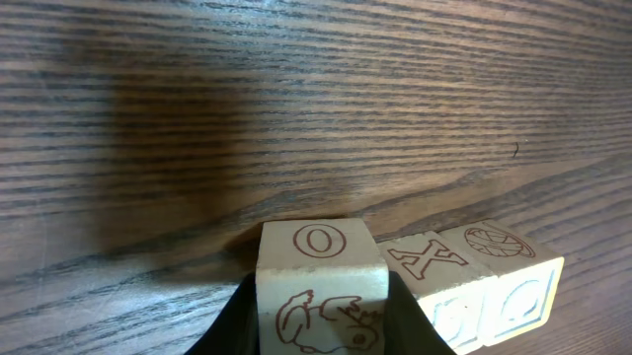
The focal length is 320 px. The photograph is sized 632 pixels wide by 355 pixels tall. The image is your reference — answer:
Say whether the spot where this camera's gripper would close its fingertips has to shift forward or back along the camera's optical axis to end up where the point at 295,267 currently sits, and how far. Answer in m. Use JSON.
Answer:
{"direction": "back", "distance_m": 0.020}

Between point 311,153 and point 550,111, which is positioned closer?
point 311,153

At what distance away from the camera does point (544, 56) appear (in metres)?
0.116

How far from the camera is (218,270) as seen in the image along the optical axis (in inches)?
3.86

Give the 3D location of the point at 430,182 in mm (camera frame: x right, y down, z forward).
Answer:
(41, 2, 116)

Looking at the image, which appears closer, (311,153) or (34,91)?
(34,91)

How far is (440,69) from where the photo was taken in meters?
0.103

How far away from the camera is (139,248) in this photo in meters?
0.088

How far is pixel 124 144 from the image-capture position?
3.10 inches

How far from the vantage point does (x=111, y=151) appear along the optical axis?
78mm

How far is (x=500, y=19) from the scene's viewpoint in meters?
0.105

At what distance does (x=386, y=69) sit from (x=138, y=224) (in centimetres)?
8.3

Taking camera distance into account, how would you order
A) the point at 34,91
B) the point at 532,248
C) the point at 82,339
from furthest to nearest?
1. the point at 532,248
2. the point at 82,339
3. the point at 34,91

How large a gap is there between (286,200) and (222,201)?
0.062 ft

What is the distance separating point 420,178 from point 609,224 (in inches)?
5.15

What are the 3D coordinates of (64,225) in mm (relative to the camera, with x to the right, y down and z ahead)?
(-63, 12, 80)

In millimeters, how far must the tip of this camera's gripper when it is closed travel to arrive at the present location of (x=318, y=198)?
28

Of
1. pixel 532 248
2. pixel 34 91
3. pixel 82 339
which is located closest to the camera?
pixel 34 91

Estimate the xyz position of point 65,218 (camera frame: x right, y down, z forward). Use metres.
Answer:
(-0.063, 0.010, 0.079)

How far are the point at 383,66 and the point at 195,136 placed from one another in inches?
2.28

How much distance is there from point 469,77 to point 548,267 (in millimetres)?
69

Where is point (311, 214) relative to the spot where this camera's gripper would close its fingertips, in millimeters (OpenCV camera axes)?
(-1, -22, 8)

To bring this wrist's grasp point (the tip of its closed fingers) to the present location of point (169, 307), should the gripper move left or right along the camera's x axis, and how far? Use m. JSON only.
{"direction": "left", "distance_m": 0.044}

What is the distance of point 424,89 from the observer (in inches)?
4.05

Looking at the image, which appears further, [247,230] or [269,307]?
[247,230]

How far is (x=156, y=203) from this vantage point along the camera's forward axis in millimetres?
86

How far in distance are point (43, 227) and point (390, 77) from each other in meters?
0.101
